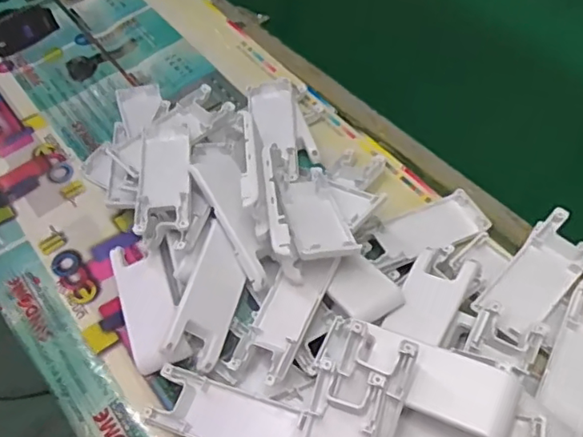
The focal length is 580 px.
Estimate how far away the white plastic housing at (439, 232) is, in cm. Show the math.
Endpoints: (372, 262), (481, 210)
Physical span ≈ 9.1 cm
Span in pixels = √((481 − 372)² + (262 − 210)²) = 121 px
Distance from the camera = focal length × physical span / span in pixels = 580 × 9.1 / 121 = 43.6 cm
